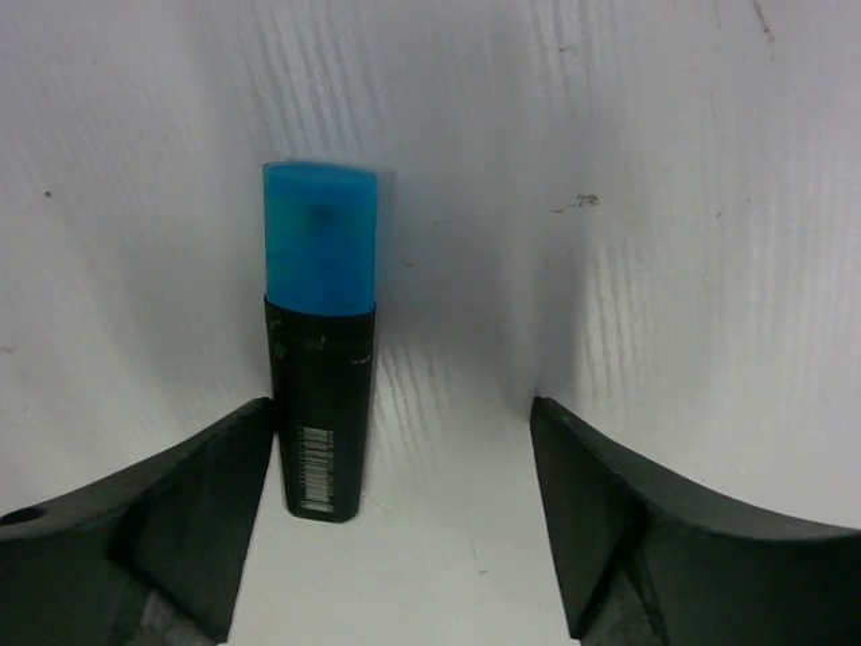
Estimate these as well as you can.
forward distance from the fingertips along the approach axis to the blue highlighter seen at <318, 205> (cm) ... 1.7
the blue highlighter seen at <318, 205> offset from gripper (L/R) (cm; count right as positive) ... -1.9
